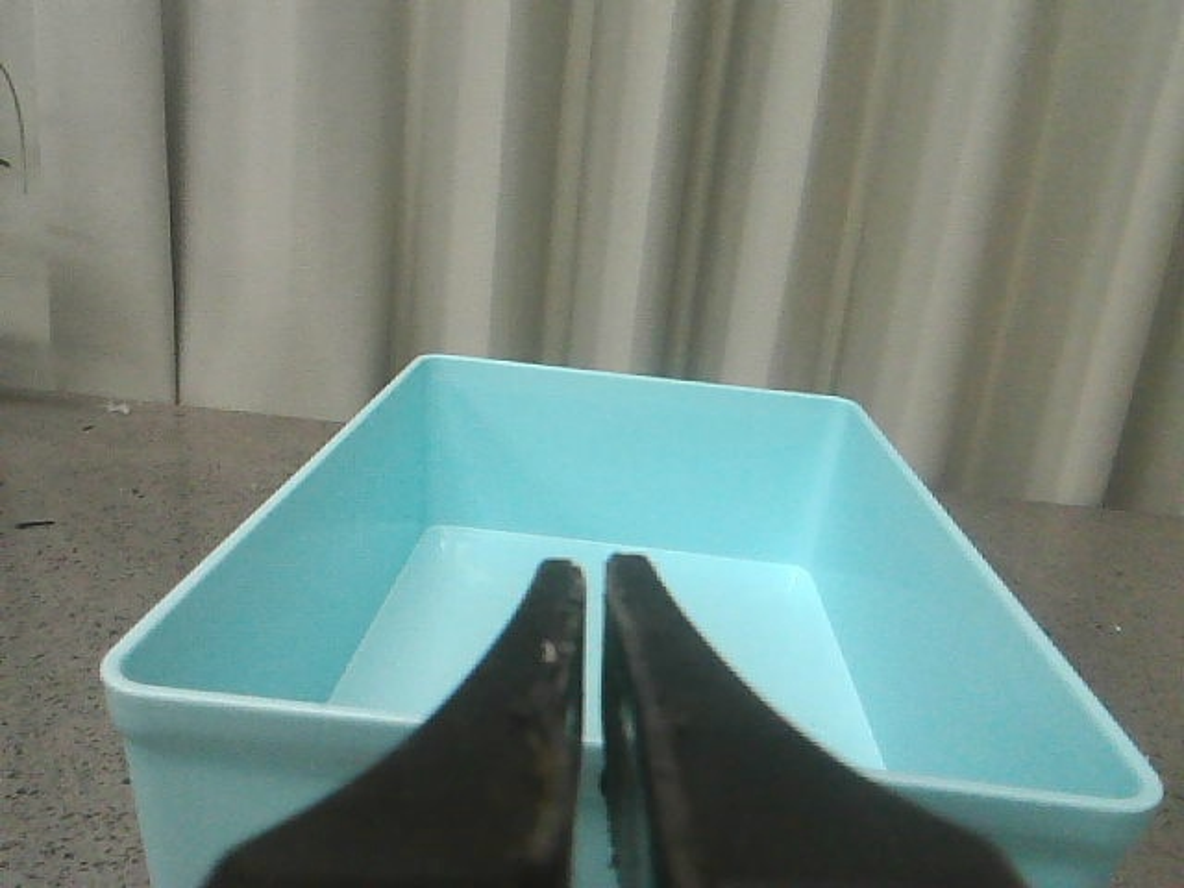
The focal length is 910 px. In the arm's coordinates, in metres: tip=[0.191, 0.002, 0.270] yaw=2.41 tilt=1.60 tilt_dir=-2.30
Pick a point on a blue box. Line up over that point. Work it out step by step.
Blue box: at (322, 629)
Spot straight below the gripper: below the picture
Error right in the picture ≈ -0.079 m
Error up in the picture ≈ 0.207 m
Picture right, in the arm's axes = (cos(yaw), sin(yaw)) = (cos(2.41), sin(2.41)) = (-0.744, 0.668)
Picture up, in the arm's axes = (-sin(yaw), cos(yaw)) = (-0.668, -0.744)
Move = error right * picture right + error up * picture up = -0.079 * (-0.744, 0.668) + 0.207 * (-0.668, -0.744) = (-0.080, -0.207) m
Target = tip + move = (0.191, 0.002) + (-0.080, -0.207) = (0.111, -0.205) m
Length of the move = sqrt((-0.080)^2 + (-0.207)^2) = 0.222 m
Lined up to begin with (within 0.02 m)? 0.222 >= 0.02, so no
